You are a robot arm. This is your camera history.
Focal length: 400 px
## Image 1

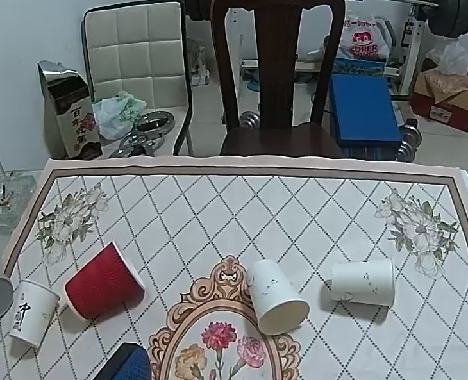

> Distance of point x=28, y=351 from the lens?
I'd say 0.54m.
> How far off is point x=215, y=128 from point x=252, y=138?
Estimated: 0.77m.
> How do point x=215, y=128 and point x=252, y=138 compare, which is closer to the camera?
Should be point x=252, y=138.
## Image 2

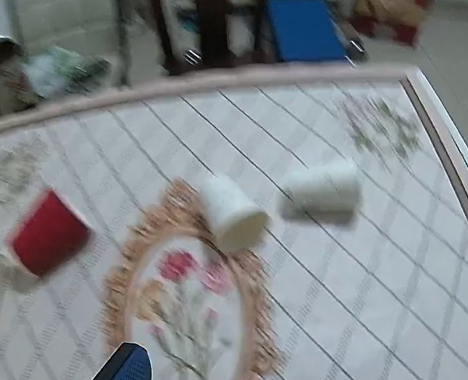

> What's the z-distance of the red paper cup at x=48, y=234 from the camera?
Close to 0.48m.
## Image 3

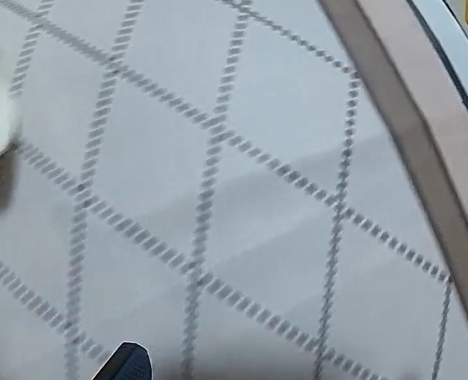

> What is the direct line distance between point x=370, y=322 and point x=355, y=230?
Best guess: 0.04m.
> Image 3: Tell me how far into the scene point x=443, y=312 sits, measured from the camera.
I'd estimate 0.16m.
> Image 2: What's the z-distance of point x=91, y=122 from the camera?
Estimated at 0.69m.
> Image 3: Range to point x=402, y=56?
0.18m or so.
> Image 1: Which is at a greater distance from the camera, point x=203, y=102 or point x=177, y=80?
Farther: point x=203, y=102
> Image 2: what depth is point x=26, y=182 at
Depth: 0.62m.
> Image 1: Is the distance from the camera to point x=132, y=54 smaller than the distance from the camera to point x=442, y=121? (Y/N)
Y
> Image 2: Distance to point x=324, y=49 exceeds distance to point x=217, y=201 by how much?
My estimate is 1.19m.
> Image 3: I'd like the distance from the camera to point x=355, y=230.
Estimated at 0.17m.
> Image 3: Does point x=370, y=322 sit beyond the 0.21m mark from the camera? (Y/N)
N
